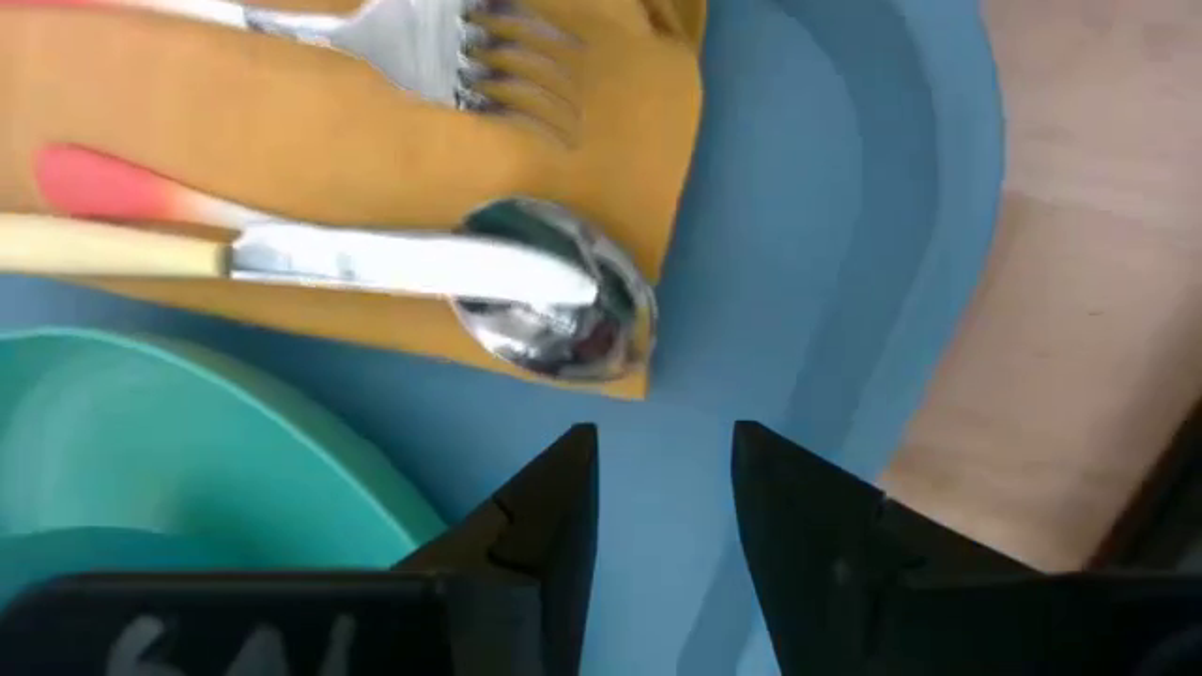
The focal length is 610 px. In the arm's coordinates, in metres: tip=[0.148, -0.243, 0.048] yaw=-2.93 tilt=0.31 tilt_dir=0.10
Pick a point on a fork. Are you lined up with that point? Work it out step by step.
Fork: at (427, 44)
Where the gripper would land: (702, 360)
Gap right in the image ≈ -0.060 m
Gap up in the image ≈ 0.072 m
Image right, in the arm's axes = (cos(yaw), sin(yaw)) = (cos(-2.93), sin(-2.93)) = (-0.978, -0.210)
Image up, in the arm's axes = (-sin(yaw), cos(yaw)) = (0.210, -0.978)
Move = gap right × image right + gap up × image up = -0.060 × (-0.978, -0.210) + 0.072 × (0.210, -0.978) = (0.074, -0.058) m
Target = tip + move = (0.148, -0.243) + (0.074, -0.058) = (0.222, -0.301) m
Distance to move = √(0.074² + (-0.058)²) = 0.094 m
Lined up (within 0.02 m)? 0.094 ≥ 0.02, so no
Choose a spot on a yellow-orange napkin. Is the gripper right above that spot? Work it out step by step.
Yellow-orange napkin: at (256, 115)
Where the gripper would land: (702, 360)
Gap right in the image ≈ -0.114 m
Gap up in the image ≈ 0.058 m
Image right, in the arm's axes = (cos(yaw), sin(yaw)) = (cos(-2.93), sin(-2.93)) = (-0.978, -0.210)
Image up, in the arm's axes = (-sin(yaw), cos(yaw)) = (0.210, -0.978)
Move = gap right × image right + gap up × image up = -0.114 × (-0.978, -0.210) + 0.058 × (0.210, -0.978) = (0.124, -0.033) m
Target = tip + move = (0.148, -0.243) + (0.124, -0.033) = (0.272, -0.276) m
Distance to move = √(0.124² + (-0.033)²) = 0.128 m
Lined up (within 0.02 m)? 0.128 ≥ 0.02, so no
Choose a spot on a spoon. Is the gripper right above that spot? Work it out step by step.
Spoon: at (570, 331)
Where the gripper would land: (702, 360)
Gap right in the image ≈ -0.027 m
Gap up in the image ≈ 0.011 m
Image right, in the arm's axes = (cos(yaw), sin(yaw)) = (cos(-2.93), sin(-2.93)) = (-0.978, -0.210)
Image up, in the arm's axes = (-sin(yaw), cos(yaw)) = (0.210, -0.978)
Move = gap right × image right + gap up × image up = -0.027 × (-0.978, -0.210) + 0.011 × (0.210, -0.978) = (0.029, -0.005) m
Target = tip + move = (0.148, -0.243) + (0.029, -0.005) = (0.177, -0.248) m
Distance to move = √(0.029² + (-0.005)²) = 0.029 m
Lined up (within 0.02 m)? 0.029 ≥ 0.02, so no
